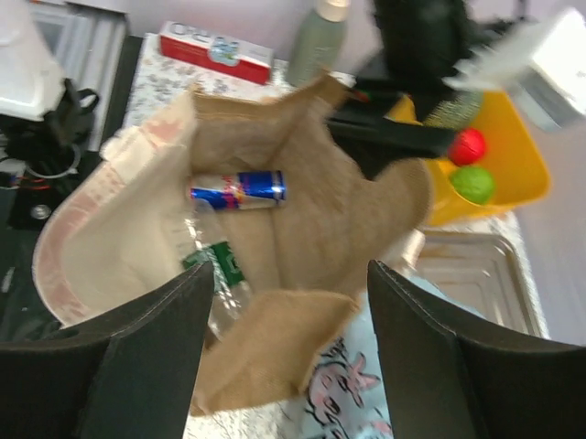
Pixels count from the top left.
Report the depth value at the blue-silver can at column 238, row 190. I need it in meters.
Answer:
Approximately 0.481 meters.
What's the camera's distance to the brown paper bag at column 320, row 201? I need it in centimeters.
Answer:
Somewhere near 48.0 centimeters.
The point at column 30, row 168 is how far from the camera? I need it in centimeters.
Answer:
45.1 centimeters, roughly.
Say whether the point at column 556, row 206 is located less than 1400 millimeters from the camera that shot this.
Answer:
yes
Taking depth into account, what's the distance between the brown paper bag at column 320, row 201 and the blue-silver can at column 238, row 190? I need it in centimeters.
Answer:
I get 11.1 centimeters.
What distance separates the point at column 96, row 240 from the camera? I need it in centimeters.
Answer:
Depth: 31.1 centimeters.
